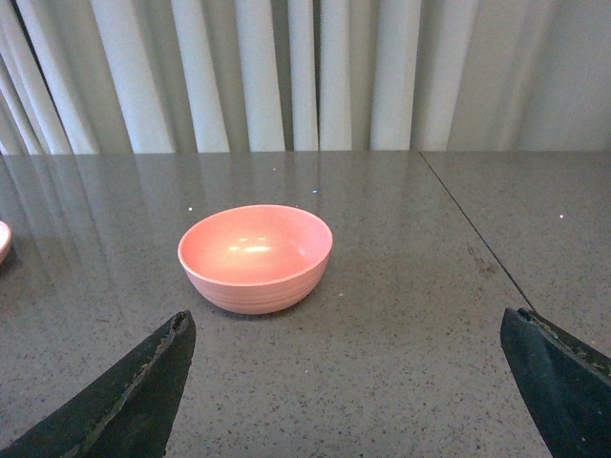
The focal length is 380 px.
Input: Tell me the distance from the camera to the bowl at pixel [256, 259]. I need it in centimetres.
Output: Somewhere near 38.8 cm.
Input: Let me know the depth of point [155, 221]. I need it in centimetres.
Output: 48.2 cm.
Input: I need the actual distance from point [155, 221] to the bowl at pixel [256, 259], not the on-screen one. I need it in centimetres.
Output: I get 17.5 cm.
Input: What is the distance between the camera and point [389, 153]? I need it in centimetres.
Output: Roughly 69.8 cm.
